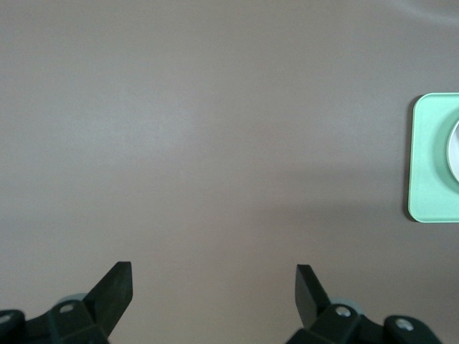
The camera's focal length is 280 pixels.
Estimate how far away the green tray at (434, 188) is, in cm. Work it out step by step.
Real span ≈ 26.6 cm
Edges: (433, 93), (433, 221)
Apparent span = 221 − 93 = 128 px
Distance from the camera = focal length × real span ÷ apparent span = 280 × 26.6 ÷ 128 = 58.2 cm
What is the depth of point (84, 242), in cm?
58.7
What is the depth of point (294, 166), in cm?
57.4
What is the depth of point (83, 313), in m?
0.107
